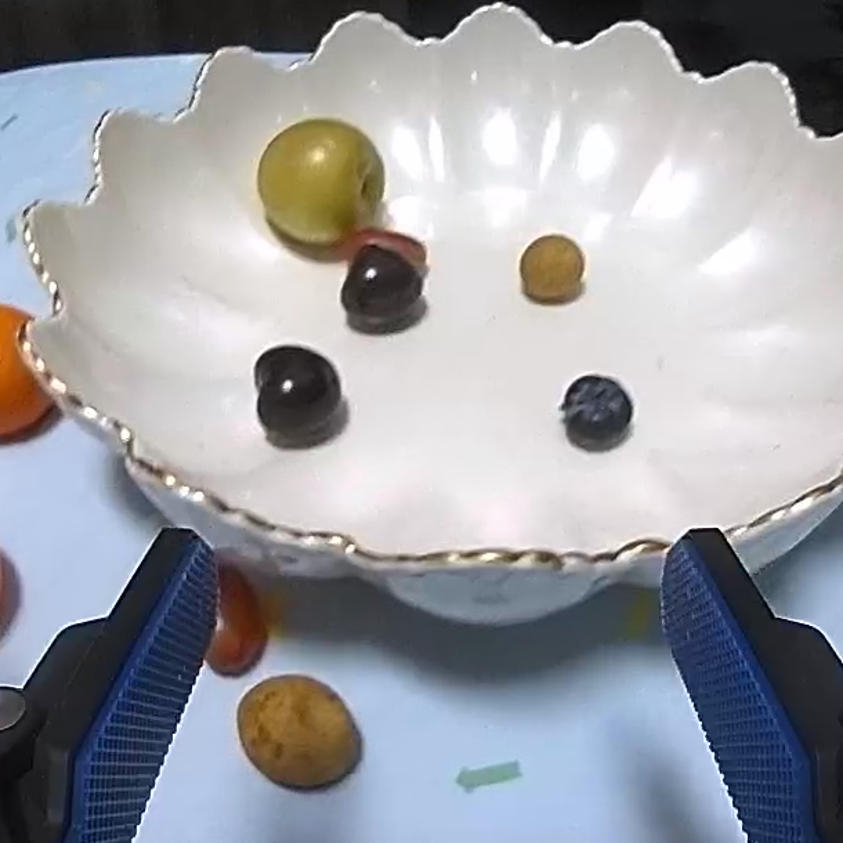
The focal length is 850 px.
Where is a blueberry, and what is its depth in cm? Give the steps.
Pixel: (300, 391)
Endpoints: (298, 347), (298, 445)
Size in pixels = 445 - 347 = 98 px
Real size ≈ 2.9 cm
Distance = focal length × real size / size in pixels = 850 × 2.9 / 98 = 25.2 cm
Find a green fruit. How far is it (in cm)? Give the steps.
Pixel: (315, 173)
Endpoints: (320, 119), (320, 246)
Size in pixels = 246 - 119 = 127 px
Real size ≈ 4.7 cm
Distance = focal length × real size / size in pixels = 850 × 4.7 / 127 = 31.5 cm
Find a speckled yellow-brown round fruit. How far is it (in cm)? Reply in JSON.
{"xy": [292, 722], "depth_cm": 16.8}
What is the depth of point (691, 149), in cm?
32.8
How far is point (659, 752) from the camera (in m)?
0.18
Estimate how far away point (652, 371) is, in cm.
27.5
